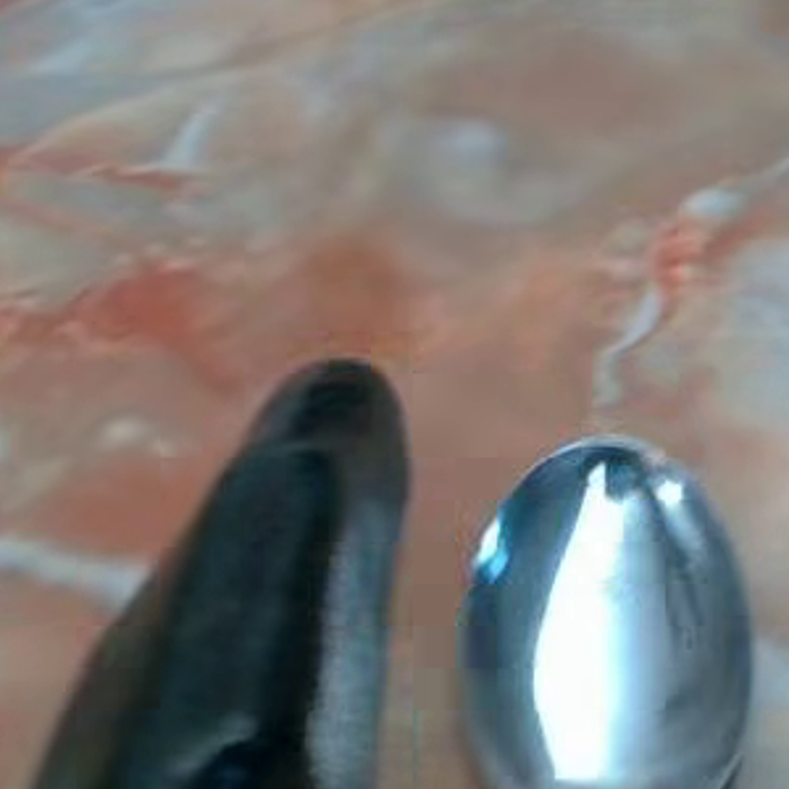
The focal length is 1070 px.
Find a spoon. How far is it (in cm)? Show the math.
Location: (603, 643)
Endpoints: (458, 699), (750, 699)
Size in pixels = 750 - 458 = 292 px
Real size ~ 3.7 cm
Distance = focal length * real size / size in pixels = 1070 * 3.7 / 292 = 13.6 cm
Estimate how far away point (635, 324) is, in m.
0.198
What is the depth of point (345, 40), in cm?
29.4
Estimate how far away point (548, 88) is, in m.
0.265
